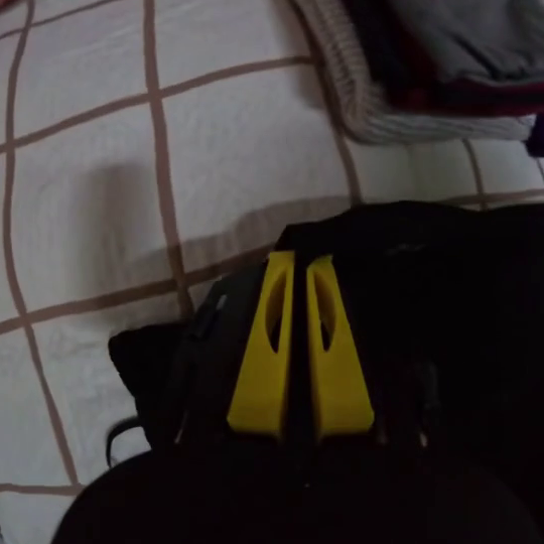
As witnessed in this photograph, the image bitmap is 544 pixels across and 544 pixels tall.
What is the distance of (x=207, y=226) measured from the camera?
0.255m

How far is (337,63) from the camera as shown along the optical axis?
237 millimetres

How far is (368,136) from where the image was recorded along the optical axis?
0.841 feet

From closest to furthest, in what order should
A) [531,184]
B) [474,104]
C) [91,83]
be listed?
[474,104] < [91,83] < [531,184]

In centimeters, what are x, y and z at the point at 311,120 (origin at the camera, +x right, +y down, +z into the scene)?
(4.1, -16.1, 27.2)

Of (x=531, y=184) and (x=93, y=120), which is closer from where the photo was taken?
(x=93, y=120)

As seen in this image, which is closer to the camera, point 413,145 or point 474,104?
point 474,104

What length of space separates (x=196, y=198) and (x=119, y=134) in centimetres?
11.4

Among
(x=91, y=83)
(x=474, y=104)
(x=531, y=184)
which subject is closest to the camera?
(x=474, y=104)

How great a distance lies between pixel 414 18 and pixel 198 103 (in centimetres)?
21.7

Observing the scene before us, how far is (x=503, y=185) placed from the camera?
303 mm

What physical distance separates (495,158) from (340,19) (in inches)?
11.34

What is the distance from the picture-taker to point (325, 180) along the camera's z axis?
27.3cm

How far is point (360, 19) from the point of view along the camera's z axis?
0.167 metres

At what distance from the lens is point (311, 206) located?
0.269 meters

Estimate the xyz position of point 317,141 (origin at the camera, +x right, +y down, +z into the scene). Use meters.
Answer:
(0.047, -0.136, 0.273)

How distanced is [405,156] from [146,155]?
0.926 feet

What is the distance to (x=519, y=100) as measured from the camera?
170 millimetres

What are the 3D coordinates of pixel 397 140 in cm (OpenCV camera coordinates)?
(13.2, -13.9, 26.1)

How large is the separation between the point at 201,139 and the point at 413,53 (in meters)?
0.205

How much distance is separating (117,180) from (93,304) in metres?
0.122

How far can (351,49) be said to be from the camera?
205mm
